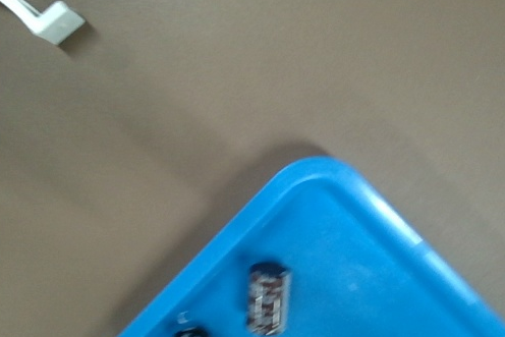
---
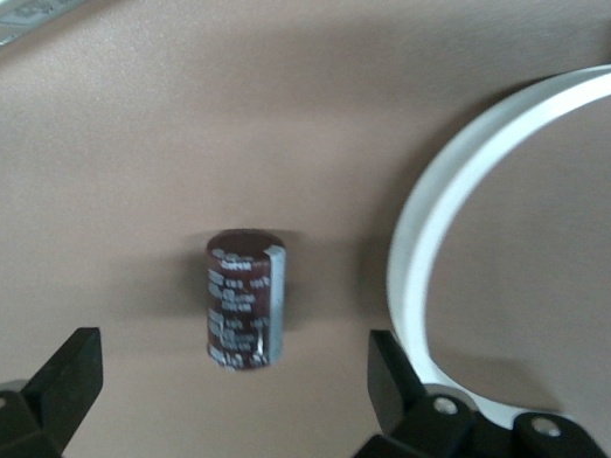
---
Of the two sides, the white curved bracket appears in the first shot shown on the left.
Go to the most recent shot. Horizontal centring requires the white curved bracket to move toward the left.
